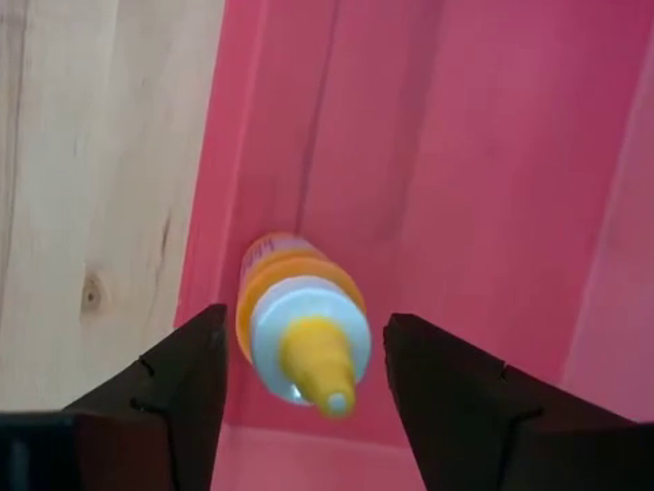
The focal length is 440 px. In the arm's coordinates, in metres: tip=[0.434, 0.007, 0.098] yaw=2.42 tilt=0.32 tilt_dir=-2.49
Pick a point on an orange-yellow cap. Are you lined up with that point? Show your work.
Orange-yellow cap: pixel (315, 345)
Going straight down, the gripper lands at: (312, 326)
Gap right in the picture ≈ -0.003 m
Gap up in the picture ≈ 0.000 m
Picture right, in the arm's axes = (cos(yaw), sin(yaw)) = (cos(2.42), sin(2.42)) = (-0.751, 0.661)
Picture up, in the arm's axes = (-sin(yaw), cos(yaw)) = (-0.661, -0.751)
Move = gap right * picture right + gap up * picture up = -0.003 * (-0.751, 0.661) + 0.000 * (-0.661, -0.751) = (0.002, -0.002) m
Target = tip + move = (0.434, 0.007) + (0.002, -0.002) = (0.436, 0.005) m
Length of the move = sqrt(0.002^2 + (-0.002)^2) = 0.003 m
Lined up (within 0.02 m)? 0.003 < 0.02, so yes
